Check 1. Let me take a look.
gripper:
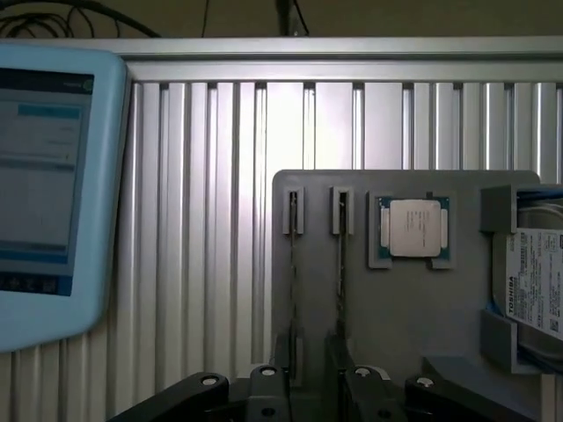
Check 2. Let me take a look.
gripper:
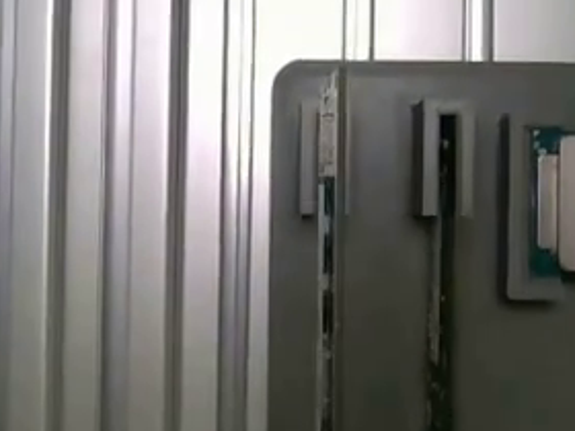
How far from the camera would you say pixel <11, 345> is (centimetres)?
approximately 26.9cm
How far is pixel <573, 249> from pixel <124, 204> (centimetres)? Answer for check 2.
approximately 14.4cm
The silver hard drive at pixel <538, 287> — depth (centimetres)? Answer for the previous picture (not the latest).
approximately 20.9cm
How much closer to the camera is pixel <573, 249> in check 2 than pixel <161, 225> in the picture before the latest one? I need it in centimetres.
3.8cm
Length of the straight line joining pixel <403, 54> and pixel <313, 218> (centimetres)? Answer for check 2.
approximately 6.2cm
